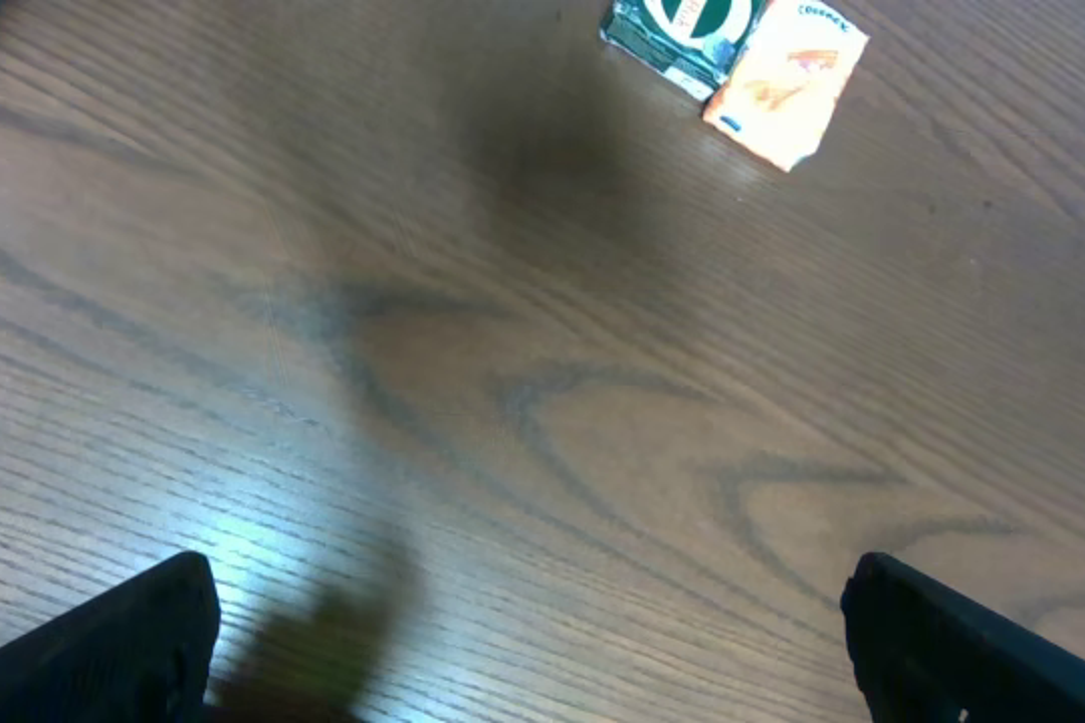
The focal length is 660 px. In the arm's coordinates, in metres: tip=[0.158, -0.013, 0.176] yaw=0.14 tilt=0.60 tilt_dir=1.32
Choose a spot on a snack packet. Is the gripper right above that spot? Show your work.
Snack packet: at (772, 107)
Spot straight below the gripper: (412, 482)
Gap right in the picture ≈ 0.156 m
Gap up in the picture ≈ 0.169 m
Picture right, in the arm's axes = (cos(yaw), sin(yaw)) = (cos(0.14), sin(0.14)) = (0.990, 0.140)
Picture up, in the arm's axes = (-sin(yaw), cos(yaw)) = (-0.140, 0.990)
Move = gap right * picture right + gap up * picture up = 0.156 * (0.990, 0.140) + 0.169 * (-0.140, 0.990) = (0.131, 0.189) m
Goal = tip + move = (0.158, -0.013) + (0.131, 0.189) = (0.289, 0.176) m
Distance to move = sqrt(0.131^2 + 0.189^2) = 0.230 m
Lined up (within 0.02 m)? 0.230 >= 0.02, so no
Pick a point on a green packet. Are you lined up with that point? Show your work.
Green packet: at (684, 37)
Spot straight below the gripper: (412, 482)
Gap right in the picture ≈ 0.114 m
Gap up in the picture ≈ 0.198 m
Picture right, in the arm's axes = (cos(yaw), sin(yaw)) = (cos(0.14), sin(0.14)) = (0.990, 0.140)
Picture up, in the arm's axes = (-sin(yaw), cos(yaw)) = (-0.140, 0.990)
Move = gap right * picture right + gap up * picture up = 0.114 * (0.990, 0.140) + 0.198 * (-0.140, 0.990) = (0.085, 0.212) m
Goal = tip + move = (0.158, -0.013) + (0.085, 0.212) = (0.243, 0.199) m
Distance to move = sqrt(0.085^2 + 0.212^2) = 0.228 m
Lined up (within 0.02 m)? 0.228 >= 0.02, so no
